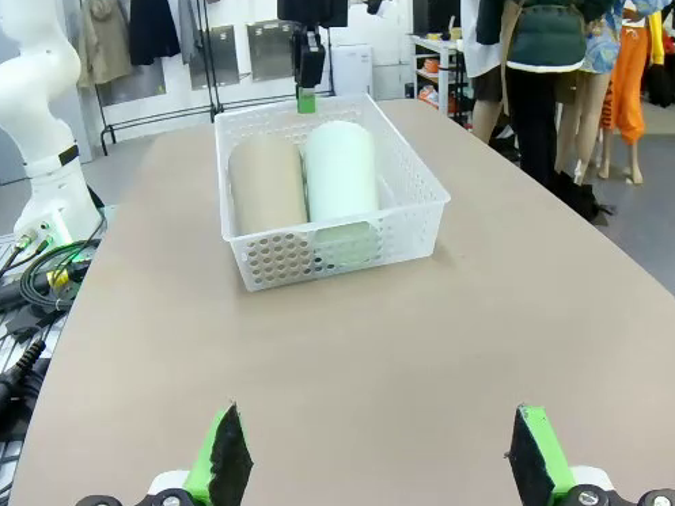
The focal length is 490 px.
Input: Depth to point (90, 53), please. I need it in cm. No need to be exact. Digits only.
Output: 324
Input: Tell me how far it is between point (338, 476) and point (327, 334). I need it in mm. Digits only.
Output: 140
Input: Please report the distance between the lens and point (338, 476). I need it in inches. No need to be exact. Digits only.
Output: 11
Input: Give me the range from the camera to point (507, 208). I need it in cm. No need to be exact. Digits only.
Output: 58
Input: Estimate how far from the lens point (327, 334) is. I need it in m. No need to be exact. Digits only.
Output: 0.41
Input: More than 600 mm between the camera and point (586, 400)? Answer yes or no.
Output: No.
